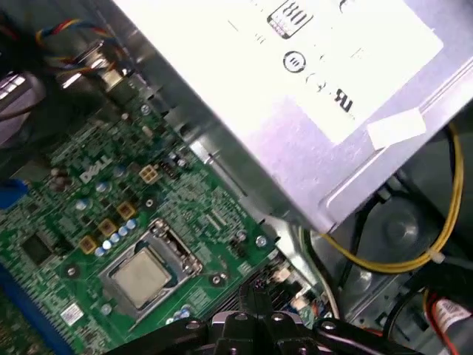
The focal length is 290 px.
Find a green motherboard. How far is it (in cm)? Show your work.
Location: (130, 240)
Edge pixels: (40, 308), (205, 167)
Size in the image = sqrt((205 - 40)**2 + (308 - 167)**2) = 217 px
Actual size ~ 15.9 cm
Distance = focal length * actual size / size in the image = 290 * 15.9 / 217 = 21.2 cm
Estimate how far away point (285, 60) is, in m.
0.081
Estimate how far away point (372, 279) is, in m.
0.227
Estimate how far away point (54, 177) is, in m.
0.216
